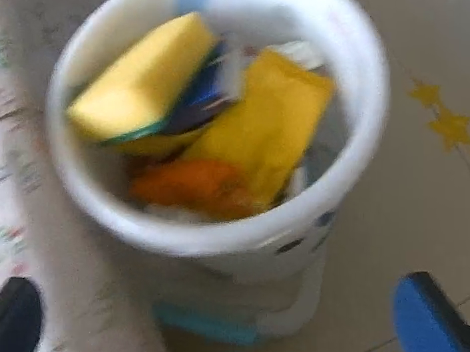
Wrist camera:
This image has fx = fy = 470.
how big is the yellow sponge located at (x=130, y=101) lengthwise
[A] 9.7 cm
[B] 6.0 cm
[C] 3.7 cm
Answer: A
how far the yellow wrapper located at (x=263, y=134) from the white trash bucket located at (x=267, y=2)
[A] 36.4 cm
[B] 8.8 cm
[C] 74.4 cm
[D] 17.9 cm
Answer: B
Please tell me whether the yellow sponge located at (x=130, y=101) or the white trash bucket is farther from the camera.
[A] the yellow sponge
[B] the white trash bucket
Answer: B
